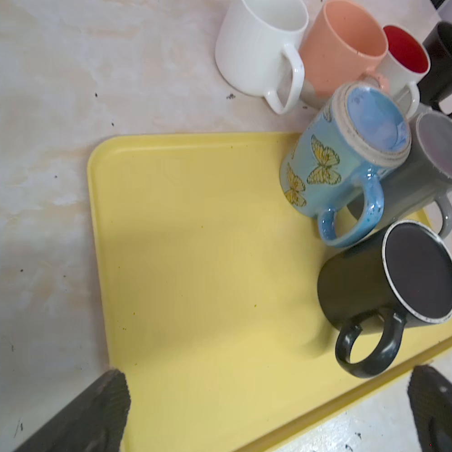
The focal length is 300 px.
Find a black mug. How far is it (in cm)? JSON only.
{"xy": [387, 286], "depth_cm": 22.7}
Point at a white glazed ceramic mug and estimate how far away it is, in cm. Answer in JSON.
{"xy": [263, 25], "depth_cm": 30.3}
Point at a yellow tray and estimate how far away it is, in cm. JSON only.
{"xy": [221, 336], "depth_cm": 25.9}
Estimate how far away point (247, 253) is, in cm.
29.6
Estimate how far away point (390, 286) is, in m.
0.225
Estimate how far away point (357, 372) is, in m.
0.233
